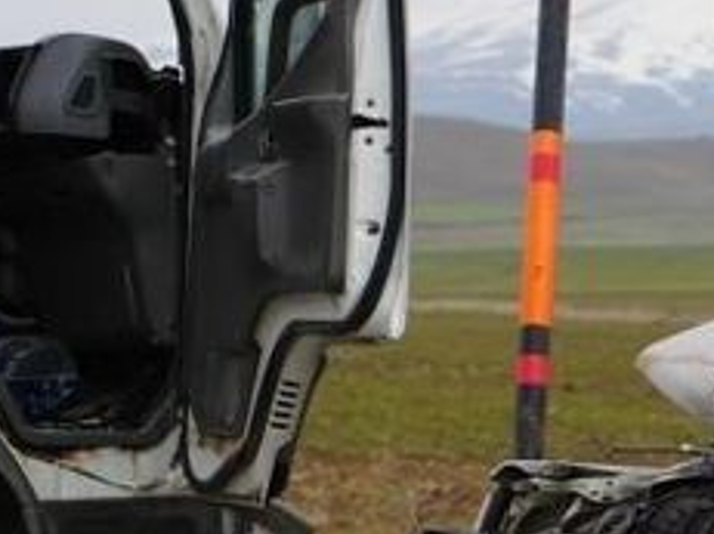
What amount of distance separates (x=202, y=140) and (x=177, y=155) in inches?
4.1

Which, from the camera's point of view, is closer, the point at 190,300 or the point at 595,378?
the point at 190,300

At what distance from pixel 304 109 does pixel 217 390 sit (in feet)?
2.43

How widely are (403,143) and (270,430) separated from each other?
830 millimetres

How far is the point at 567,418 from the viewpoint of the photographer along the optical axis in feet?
69.3

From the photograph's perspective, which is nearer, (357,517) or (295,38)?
(295,38)

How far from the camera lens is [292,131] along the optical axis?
22.5 ft

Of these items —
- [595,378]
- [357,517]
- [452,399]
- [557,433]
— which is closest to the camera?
[357,517]

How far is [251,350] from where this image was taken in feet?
23.1

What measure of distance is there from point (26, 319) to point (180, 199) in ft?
1.63

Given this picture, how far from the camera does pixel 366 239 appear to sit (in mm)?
6654

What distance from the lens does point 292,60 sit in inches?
275

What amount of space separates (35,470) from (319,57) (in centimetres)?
116

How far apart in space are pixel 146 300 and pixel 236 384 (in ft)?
1.15

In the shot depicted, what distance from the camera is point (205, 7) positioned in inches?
282

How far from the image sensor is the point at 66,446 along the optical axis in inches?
272

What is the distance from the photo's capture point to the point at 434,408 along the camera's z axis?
2153cm

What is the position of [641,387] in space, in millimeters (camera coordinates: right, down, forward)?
(2515, 1065, 26327)

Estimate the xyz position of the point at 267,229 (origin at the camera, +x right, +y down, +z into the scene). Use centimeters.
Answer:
(-21, -9, 692)

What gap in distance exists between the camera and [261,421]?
276 inches

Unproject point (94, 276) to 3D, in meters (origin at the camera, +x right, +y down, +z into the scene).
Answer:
(-0.64, 0.02, 7.29)

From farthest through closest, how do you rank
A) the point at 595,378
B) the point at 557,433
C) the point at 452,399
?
the point at 595,378 → the point at 452,399 → the point at 557,433

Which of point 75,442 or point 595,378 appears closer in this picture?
point 75,442
